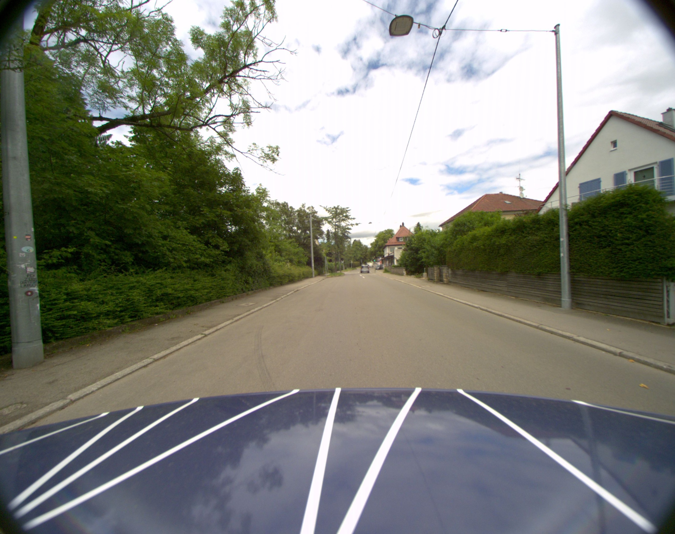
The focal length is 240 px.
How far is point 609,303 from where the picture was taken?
5.92 metres

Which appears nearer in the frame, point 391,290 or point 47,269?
point 47,269

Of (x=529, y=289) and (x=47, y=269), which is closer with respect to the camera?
(x=47, y=269)

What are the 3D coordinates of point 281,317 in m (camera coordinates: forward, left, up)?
(8.13, 1.97, -1.63)

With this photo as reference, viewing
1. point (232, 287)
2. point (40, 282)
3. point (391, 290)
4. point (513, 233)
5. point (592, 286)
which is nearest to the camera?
point (40, 282)

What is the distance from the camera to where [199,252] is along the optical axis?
946 cm

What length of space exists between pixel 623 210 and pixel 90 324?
40.9 ft

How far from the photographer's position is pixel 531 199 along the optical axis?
30183 millimetres

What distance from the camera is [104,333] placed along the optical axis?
5.58 meters

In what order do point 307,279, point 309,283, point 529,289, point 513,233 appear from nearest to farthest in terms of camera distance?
1. point 529,289
2. point 513,233
3. point 309,283
4. point 307,279

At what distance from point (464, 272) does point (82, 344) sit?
1529 centimetres

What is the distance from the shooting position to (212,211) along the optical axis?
10.5 m

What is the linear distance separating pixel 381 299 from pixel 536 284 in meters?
5.75

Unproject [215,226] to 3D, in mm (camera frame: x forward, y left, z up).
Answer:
(11816, 6131, 2139)

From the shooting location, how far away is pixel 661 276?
4.86m

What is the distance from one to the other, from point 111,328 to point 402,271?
2724 cm

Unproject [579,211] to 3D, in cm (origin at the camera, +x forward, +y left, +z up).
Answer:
(658, -668, 162)

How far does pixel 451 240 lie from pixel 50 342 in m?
16.9

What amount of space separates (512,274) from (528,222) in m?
2.06

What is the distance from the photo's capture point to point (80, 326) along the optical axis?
5143 mm

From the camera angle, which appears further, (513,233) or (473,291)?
(473,291)

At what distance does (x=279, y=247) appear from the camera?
25.0m

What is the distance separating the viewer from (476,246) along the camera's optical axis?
11815 mm
